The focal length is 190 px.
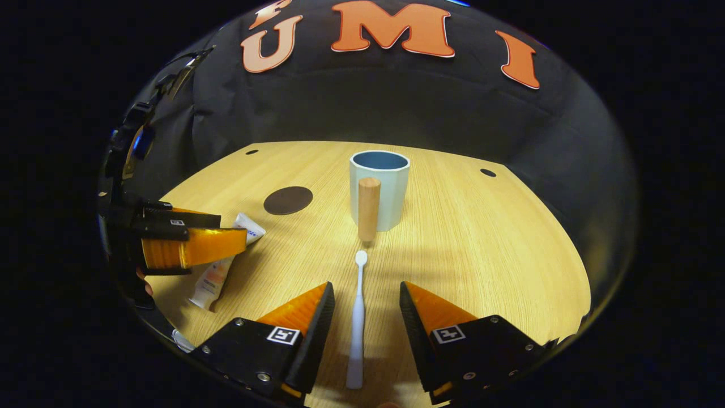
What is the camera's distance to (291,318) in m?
0.086

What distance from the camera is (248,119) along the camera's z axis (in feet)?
1.973

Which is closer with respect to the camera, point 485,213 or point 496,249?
point 496,249

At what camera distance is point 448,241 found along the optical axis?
0.688ft

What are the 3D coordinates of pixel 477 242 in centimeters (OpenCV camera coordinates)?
(15.0, 5.0, 20.4)

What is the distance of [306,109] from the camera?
0.543m

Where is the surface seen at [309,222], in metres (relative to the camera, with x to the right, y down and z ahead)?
(-0.074, 0.021, 0.242)

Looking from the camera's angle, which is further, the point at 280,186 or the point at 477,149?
the point at 477,149

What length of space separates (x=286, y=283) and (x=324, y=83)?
2.065ft

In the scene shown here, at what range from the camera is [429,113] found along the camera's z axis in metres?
0.469

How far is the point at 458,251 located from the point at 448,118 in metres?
0.491

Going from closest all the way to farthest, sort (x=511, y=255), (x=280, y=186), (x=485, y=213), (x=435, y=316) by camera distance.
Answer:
(x=435, y=316)
(x=511, y=255)
(x=485, y=213)
(x=280, y=186)

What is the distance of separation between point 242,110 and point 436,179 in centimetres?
84.3

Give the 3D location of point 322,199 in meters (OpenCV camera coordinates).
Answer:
(-0.066, -0.018, 0.290)

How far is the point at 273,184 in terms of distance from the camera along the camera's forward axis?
1.119 feet

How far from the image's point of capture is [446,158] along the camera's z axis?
0.479 metres

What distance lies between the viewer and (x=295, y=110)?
1.818 ft

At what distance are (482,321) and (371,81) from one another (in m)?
0.628

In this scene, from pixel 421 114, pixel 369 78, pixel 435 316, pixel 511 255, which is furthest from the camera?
pixel 421 114

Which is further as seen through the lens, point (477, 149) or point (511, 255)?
point (477, 149)

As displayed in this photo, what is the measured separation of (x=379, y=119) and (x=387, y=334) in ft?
2.029

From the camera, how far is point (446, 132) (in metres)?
0.508

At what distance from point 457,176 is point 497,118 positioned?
1.056 ft
